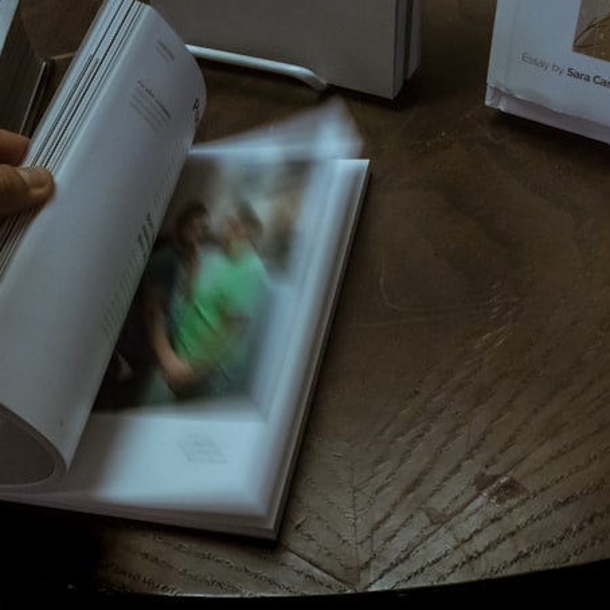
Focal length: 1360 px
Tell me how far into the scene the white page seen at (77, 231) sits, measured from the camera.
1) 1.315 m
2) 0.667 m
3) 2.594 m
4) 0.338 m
2
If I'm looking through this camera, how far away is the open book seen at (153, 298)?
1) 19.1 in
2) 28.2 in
2
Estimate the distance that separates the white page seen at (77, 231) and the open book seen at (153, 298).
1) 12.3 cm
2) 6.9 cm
2
